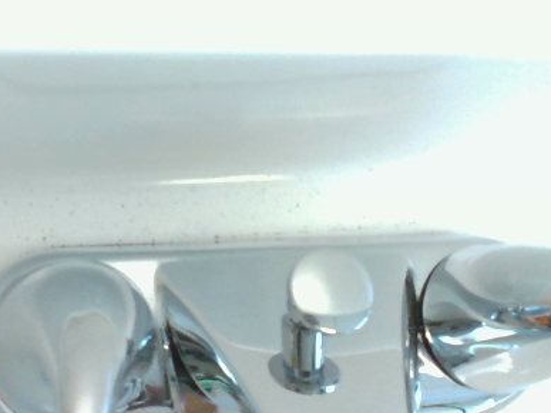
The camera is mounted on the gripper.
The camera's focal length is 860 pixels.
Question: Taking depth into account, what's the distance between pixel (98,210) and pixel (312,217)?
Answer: about 0.056 meters

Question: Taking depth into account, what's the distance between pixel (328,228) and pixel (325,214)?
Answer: about 0.004 meters

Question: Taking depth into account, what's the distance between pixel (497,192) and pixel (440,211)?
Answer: about 0.019 meters

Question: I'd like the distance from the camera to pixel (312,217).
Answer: about 0.226 meters

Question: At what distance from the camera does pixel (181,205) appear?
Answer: about 0.215 meters

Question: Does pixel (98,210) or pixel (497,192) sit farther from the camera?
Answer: pixel (497,192)

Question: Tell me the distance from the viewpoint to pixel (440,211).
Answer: about 0.239 meters

